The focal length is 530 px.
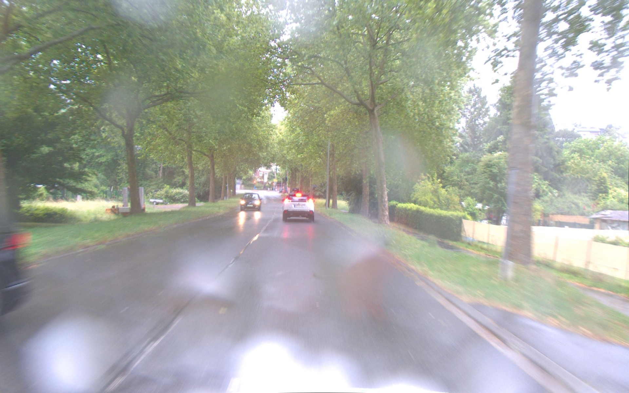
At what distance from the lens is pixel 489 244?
97.3 feet

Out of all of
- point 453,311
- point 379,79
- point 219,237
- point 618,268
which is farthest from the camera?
point 379,79

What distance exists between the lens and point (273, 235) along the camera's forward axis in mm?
18400

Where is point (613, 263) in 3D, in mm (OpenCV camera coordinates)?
(10264, 2334, 18491)

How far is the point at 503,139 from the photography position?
6250 cm

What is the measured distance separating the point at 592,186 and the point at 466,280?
63.2 metres

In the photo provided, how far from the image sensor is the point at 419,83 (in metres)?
24.9

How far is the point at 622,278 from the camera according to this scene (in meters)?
18.3

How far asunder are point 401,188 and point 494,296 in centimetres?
5538

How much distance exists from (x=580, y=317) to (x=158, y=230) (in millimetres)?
15847

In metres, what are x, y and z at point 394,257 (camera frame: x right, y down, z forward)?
(1.80, 1.48, 12.78)

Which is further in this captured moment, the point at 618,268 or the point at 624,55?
the point at 618,268

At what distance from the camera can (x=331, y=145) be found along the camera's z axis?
182ft

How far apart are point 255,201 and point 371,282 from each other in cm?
3811

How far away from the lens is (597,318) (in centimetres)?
696

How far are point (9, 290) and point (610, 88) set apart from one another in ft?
49.2

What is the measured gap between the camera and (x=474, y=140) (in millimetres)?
75068

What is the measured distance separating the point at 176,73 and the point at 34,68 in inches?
296

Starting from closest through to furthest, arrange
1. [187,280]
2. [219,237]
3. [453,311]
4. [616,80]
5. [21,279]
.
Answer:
[21,279] < [453,311] < [187,280] < [616,80] < [219,237]

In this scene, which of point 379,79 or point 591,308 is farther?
point 379,79

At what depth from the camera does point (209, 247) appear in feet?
46.5

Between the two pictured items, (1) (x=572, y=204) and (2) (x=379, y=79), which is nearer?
(2) (x=379, y=79)

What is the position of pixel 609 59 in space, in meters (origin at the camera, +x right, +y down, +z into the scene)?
(7.73, -3.41, 14.12)
